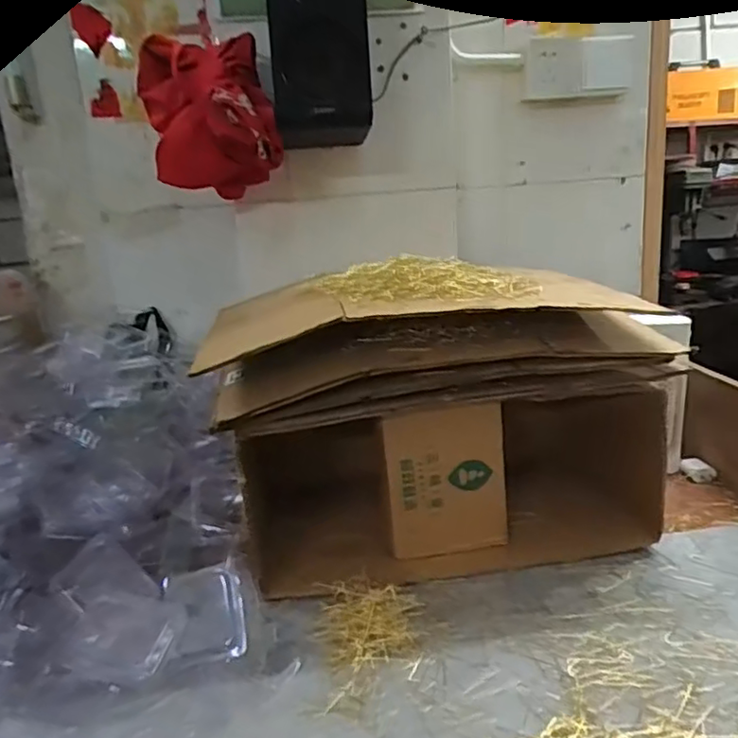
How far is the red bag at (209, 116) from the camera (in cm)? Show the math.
Edges: (237, 35), (236, 200)
Actual size ≈ 21.5 cm
Size in the image = √((237 − 236)² + (200 − 35)²) = 165 px
Focal length ≈ 620 px
Depth = focal length × actual size / size in the image = 620 × 21.5 / 165 = 80.8 cm
